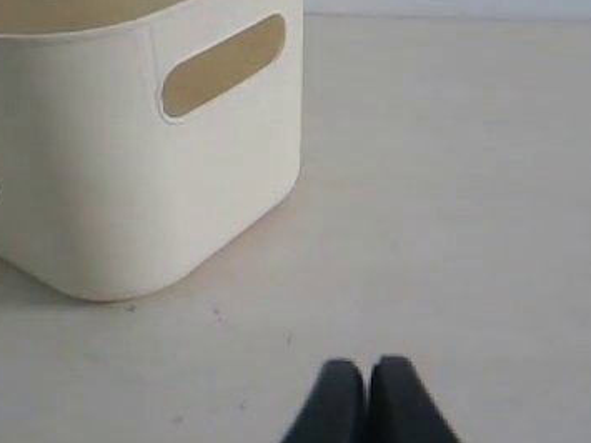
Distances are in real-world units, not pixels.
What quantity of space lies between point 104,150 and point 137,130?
0.049ft

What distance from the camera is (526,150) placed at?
47.6 centimetres

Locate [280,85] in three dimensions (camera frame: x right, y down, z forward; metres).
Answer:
(-0.007, -0.066, 0.397)

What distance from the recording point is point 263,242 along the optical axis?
419 millimetres

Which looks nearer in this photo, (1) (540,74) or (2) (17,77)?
(2) (17,77)

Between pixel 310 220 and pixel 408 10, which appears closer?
pixel 310 220

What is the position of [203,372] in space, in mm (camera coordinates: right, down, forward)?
(-38, 63, 351)

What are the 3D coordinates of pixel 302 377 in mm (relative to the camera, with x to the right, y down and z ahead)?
(3, 65, 345)

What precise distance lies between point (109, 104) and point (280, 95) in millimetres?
103

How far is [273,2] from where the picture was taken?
365 mm

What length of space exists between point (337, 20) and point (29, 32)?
225mm

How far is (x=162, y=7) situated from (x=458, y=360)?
0.965 ft

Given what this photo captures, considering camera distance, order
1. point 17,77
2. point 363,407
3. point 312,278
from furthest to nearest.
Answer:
point 312,278 > point 17,77 > point 363,407

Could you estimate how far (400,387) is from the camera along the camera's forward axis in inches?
4.19

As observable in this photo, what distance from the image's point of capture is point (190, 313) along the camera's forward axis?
380 mm

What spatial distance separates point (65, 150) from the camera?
32.9 cm

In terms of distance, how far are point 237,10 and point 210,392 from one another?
0.159m

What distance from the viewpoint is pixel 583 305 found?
367 mm

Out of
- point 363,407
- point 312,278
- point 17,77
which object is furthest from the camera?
point 312,278

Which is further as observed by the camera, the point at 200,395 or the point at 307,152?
the point at 307,152

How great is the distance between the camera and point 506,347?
35.0 centimetres

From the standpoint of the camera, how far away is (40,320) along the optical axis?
38.4 cm

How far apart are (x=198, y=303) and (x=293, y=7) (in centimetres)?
14.4
